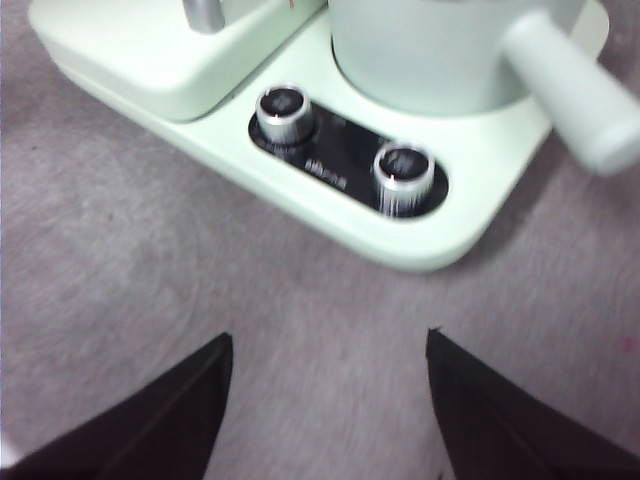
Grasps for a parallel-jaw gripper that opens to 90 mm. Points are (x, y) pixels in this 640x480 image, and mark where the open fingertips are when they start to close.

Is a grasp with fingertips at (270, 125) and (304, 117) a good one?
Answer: No

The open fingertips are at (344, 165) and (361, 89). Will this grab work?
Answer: No

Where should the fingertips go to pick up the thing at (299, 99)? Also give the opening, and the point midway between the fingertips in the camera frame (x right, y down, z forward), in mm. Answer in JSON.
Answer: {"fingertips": [[243, 132], [331, 111]], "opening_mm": 56, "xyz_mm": [-25, -73, 280]}

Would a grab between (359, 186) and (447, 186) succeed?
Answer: Yes

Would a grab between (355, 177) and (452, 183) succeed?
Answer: Yes

